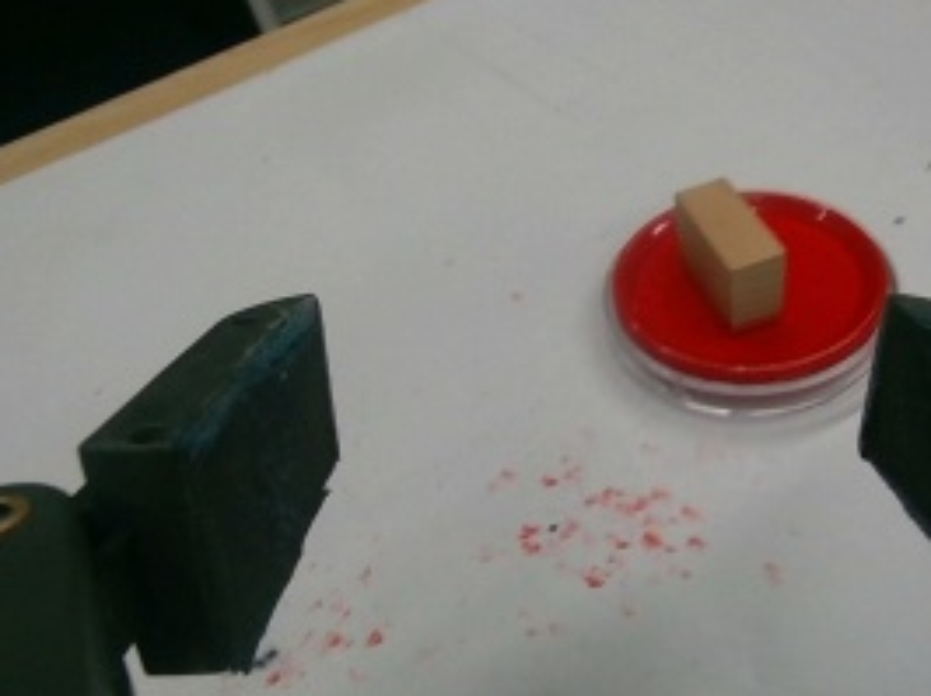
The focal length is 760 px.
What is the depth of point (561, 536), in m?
0.187
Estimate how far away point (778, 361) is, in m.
0.192
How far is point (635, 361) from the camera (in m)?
0.214
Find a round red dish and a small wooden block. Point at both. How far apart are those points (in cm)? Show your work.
Round red dish: at (799, 348), depth ≈ 19.4 cm
Small wooden block: at (733, 246), depth ≈ 18.8 cm
Difference in the image plane ≈ 3.1 cm
Depth difference = 19.4 - 18.8 = 0.6 cm
Distance = √(difference in the image plane² + depth difference²) = √(3.1² + 0.6²) = 3.2 cm
